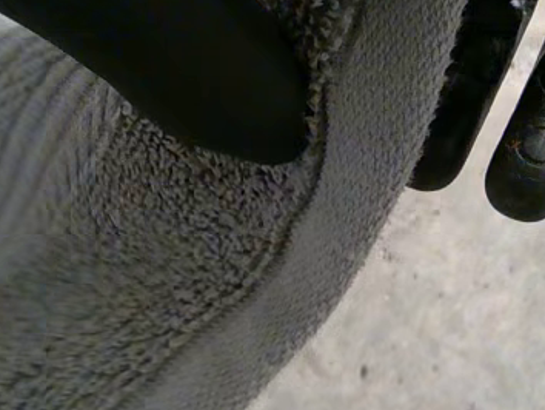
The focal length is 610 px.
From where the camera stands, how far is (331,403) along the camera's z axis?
530 mm

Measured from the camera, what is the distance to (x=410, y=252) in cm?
58.3

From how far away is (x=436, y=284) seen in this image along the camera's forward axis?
572mm

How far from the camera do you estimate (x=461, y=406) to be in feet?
1.751

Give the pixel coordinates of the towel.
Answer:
(51, 350)

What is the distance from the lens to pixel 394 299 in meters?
0.566

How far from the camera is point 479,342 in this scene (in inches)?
21.80
